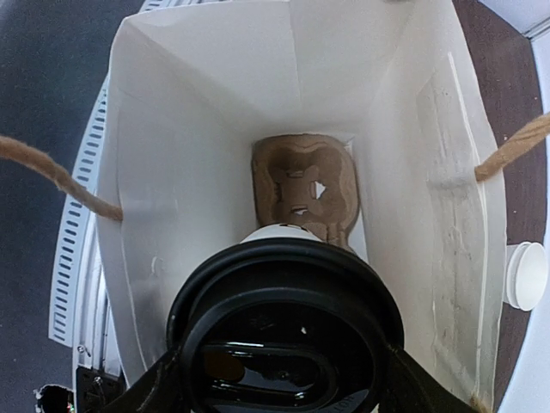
[INFO] est. distance the spot at 76,40 to the spot at 98,13 (centimeters): 5.3
[INFO] est. distance the spot at 67,359 to the spot at 230,336 (centimeters): 37.0
[INFO] est. distance the spot at 329,313 to the spot at 297,169 (centimeters): 25.5
[INFO] the spot at 76,40 range from camera (centimeters): 30.4
[INFO] closer: the spot at 297,169 or the spot at 286,283: spot at 286,283
[INFO] camera range to the spot at 98,13 (centimeters): 31.2
